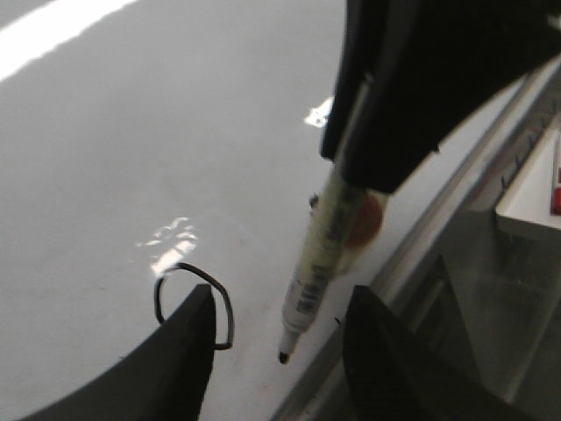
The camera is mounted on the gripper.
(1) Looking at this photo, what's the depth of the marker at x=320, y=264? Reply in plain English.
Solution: The z-distance from the camera to the marker at x=320, y=264 is 6.6 inches.
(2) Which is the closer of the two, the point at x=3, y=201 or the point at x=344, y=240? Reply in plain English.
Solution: The nearer to the camera, of the point at x=3, y=201 and the point at x=344, y=240, is the point at x=344, y=240.
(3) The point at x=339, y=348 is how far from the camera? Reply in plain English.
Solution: By my estimate, the point at x=339, y=348 is 10.3 inches from the camera.
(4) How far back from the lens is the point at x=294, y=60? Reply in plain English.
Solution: The estimated depth of the point at x=294, y=60 from the camera is 12.2 inches.
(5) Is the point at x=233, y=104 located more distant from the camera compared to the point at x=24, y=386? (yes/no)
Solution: Yes.
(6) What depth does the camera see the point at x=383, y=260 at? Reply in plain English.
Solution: From the viewpoint of this photo, the point at x=383, y=260 is 11.4 inches away.
